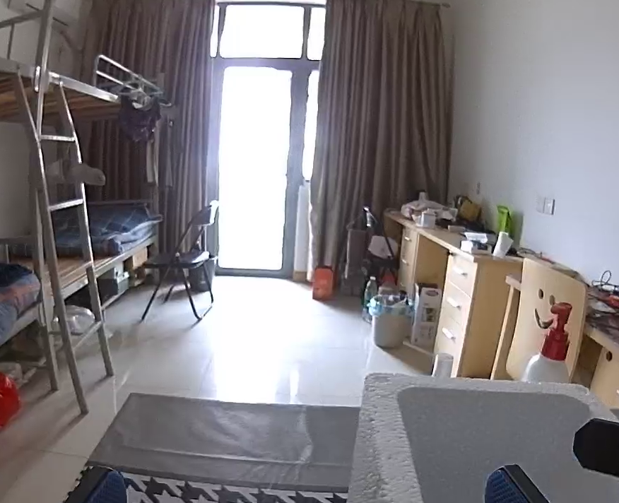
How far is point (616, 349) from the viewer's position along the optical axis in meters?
0.858

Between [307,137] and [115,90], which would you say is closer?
[115,90]

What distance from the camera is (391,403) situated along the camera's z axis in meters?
0.235

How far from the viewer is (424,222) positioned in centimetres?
280.4

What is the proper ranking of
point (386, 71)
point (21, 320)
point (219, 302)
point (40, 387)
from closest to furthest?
point (21, 320), point (40, 387), point (219, 302), point (386, 71)

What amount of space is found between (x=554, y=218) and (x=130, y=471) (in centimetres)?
230.9

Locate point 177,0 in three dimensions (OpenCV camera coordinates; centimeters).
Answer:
(-115.4, -236.8, 338.9)

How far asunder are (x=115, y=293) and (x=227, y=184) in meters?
1.455

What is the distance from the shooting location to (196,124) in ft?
11.752

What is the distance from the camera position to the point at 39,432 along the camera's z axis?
4.687ft

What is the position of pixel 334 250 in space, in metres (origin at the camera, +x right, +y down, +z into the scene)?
(0.216, -0.010, 3.771)

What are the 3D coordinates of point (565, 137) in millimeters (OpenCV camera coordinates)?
(1333, -671, 1975)

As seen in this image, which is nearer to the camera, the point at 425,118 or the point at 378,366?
the point at 378,366

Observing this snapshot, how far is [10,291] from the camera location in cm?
141.8

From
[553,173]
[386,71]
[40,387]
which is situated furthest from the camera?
[386,71]

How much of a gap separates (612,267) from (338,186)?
2.513m

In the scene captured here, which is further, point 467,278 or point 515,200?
point 515,200

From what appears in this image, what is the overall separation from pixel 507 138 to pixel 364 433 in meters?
2.895

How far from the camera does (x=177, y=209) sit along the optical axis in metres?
3.657

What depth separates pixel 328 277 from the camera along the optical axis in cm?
348.7

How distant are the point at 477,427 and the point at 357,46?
386.5 centimetres

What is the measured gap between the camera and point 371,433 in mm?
213

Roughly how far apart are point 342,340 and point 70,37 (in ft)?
11.568
